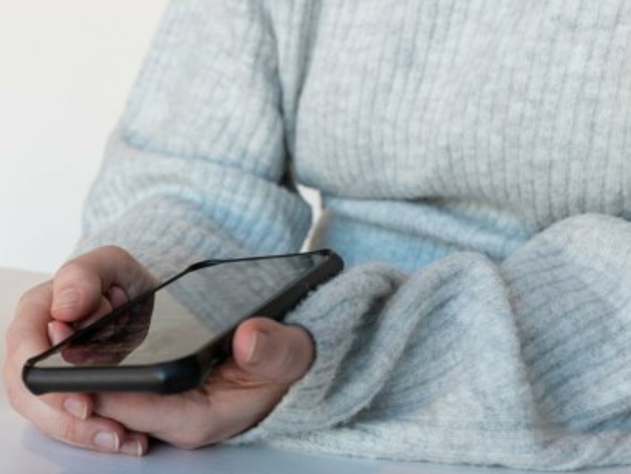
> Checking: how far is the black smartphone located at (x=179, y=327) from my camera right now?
~62.8 cm
